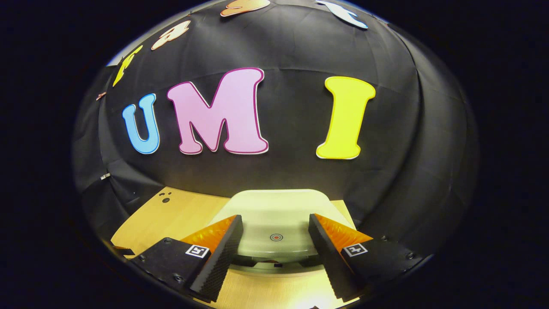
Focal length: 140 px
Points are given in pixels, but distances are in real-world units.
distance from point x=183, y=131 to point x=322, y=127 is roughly 473 mm
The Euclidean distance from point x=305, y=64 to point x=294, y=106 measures 144 mm.
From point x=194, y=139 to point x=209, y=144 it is 66 mm.
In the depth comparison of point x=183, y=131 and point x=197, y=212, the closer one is point x=183, y=131.
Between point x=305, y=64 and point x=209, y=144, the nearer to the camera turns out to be point x=305, y=64.
